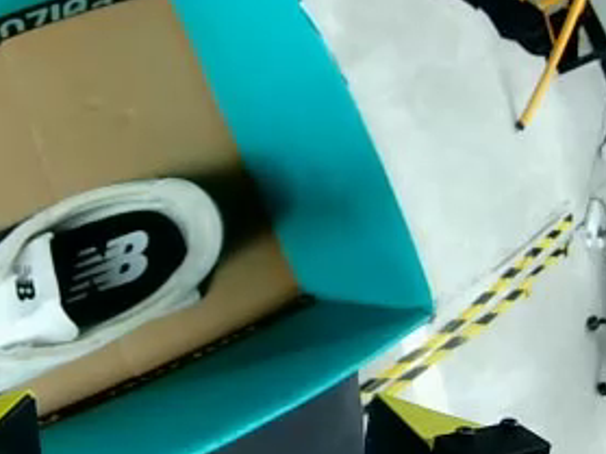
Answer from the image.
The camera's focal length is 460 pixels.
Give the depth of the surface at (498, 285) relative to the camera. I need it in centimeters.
Estimated at 154.2 cm.
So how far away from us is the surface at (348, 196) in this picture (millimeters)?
Somewhere near 247 mm.
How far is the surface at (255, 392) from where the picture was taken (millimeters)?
I'd say 210 mm.
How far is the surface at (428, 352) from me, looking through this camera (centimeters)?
The surface at (428, 352) sits about 138.6 cm away.
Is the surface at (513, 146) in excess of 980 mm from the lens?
yep
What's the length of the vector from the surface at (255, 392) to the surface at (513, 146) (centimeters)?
Around 172.7 cm.
